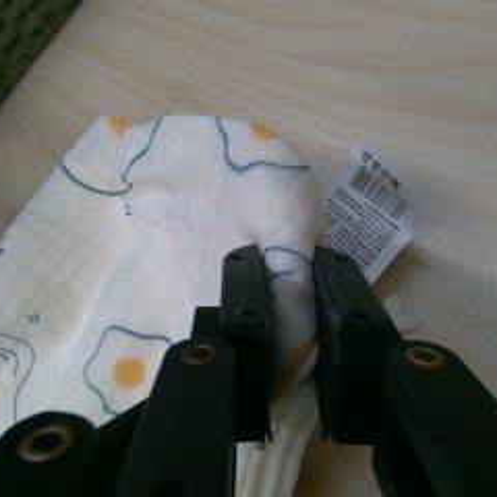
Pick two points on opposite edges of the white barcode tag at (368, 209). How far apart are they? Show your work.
Real size ≈ 3.3 cm
Edges: (334, 181), (405, 241)
Size in pixels = √((405 - 334)² + (241 - 181)²) = 93 px
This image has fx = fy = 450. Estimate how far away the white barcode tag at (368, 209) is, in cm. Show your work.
Depth = focal length × real size / size in pixels = 450 × 3.3 / 93 = 16.0 cm
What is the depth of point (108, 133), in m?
0.176
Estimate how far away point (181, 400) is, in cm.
6.0
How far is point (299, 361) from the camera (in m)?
0.089
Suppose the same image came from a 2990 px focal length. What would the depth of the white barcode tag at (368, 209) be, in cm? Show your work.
Depth = focal length × real size / size in pixels = 2990 × 3.3 / 93 = 106.1 cm
